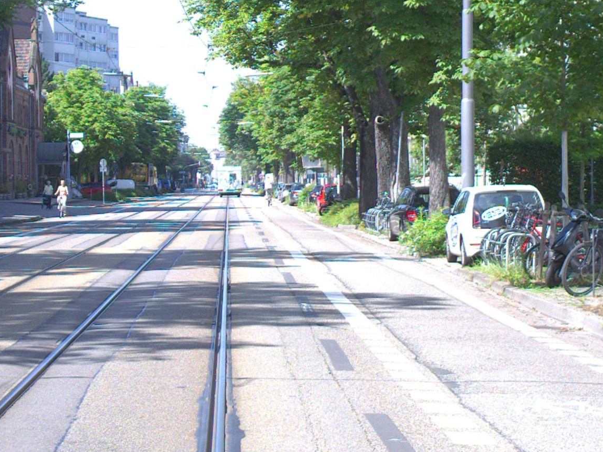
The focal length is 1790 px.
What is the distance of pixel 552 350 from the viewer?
55.7ft

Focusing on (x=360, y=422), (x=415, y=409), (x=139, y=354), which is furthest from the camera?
(x=139, y=354)

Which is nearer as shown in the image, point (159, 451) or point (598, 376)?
point (159, 451)

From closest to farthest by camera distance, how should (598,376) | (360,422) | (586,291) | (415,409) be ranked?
(360,422) → (415,409) → (598,376) → (586,291)

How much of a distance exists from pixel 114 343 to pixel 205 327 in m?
2.01

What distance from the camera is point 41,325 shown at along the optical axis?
18.8m

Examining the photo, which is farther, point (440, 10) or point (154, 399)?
point (440, 10)

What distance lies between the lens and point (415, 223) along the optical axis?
44.7 m

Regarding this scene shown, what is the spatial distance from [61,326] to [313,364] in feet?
14.4

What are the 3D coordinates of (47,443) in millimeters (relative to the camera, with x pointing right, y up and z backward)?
(-1482, -1265, -10411)

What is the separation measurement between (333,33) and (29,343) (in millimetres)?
44457

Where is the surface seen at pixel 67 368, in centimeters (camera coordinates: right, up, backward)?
(-192, -116, -1465)

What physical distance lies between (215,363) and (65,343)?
2.34 metres

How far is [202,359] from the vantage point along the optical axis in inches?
598

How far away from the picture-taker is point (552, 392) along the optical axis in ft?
43.6

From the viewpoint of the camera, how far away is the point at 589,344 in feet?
58.4

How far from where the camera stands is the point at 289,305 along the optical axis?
2167 cm

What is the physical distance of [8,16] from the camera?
63878 mm

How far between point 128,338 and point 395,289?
851cm

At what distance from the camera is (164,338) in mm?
17313

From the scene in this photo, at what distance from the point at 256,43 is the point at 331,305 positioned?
43426mm

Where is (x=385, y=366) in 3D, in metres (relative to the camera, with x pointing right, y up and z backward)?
(0.70, -1.17, -15.01)

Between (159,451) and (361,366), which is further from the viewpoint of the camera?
(361,366)
